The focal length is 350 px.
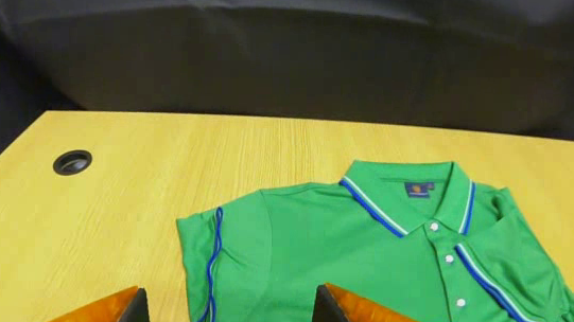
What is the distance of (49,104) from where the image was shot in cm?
44.5

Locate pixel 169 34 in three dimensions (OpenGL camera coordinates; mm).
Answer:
(-146, 187, -389)

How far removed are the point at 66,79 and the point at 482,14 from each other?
24.14 inches

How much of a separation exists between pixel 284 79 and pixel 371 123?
5.91 inches

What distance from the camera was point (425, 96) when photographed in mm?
464

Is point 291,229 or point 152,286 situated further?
point 291,229

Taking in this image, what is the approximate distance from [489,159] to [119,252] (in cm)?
48.9

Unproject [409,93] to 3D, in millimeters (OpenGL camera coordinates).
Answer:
(179, 108, -460)

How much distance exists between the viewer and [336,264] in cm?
27.3

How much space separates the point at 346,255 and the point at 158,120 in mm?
330

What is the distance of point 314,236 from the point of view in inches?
11.76

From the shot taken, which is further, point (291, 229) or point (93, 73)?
point (93, 73)

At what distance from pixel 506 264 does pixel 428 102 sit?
0.962 ft

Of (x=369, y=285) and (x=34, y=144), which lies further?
(x=34, y=144)

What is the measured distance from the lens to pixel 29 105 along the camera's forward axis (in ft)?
1.435

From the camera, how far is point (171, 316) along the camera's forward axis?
0.713 ft

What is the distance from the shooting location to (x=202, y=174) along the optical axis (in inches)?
14.40

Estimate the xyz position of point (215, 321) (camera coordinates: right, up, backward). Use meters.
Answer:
(-0.047, -0.131, -0.214)

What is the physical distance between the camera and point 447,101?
0.469 m

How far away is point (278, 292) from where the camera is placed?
24.3 centimetres

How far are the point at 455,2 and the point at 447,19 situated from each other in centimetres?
3.1
